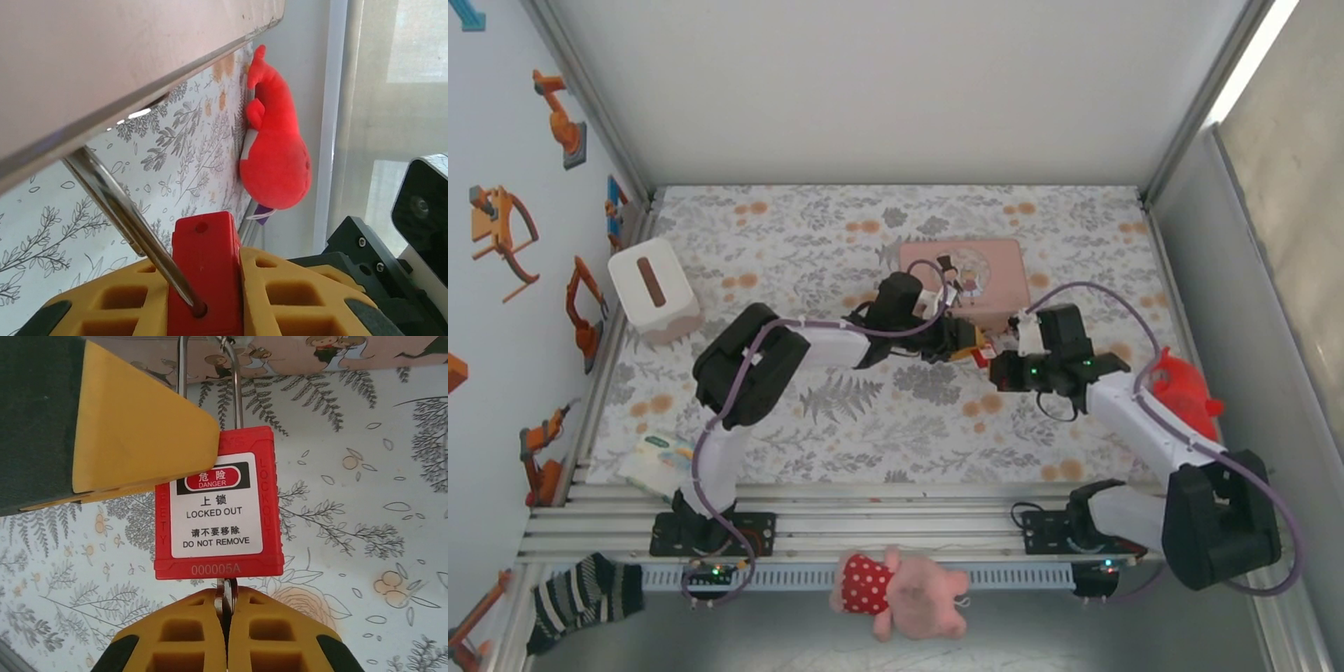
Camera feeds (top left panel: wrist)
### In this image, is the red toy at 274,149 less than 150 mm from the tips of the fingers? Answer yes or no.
no

